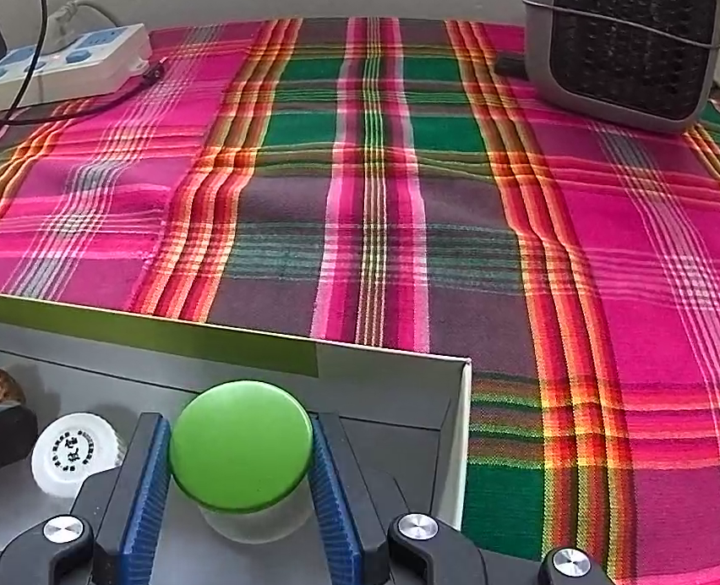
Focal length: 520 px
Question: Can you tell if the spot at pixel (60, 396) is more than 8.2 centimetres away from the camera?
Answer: Yes

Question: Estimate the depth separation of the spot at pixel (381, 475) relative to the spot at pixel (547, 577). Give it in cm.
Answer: ~3 centimetres

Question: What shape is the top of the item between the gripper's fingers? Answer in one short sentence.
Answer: Its top is round.

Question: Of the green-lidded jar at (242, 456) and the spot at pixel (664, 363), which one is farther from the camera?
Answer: The spot at pixel (664, 363)

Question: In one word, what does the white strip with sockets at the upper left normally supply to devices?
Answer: Electricity

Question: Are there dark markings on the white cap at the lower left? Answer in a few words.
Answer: Yes, there are dark markings.

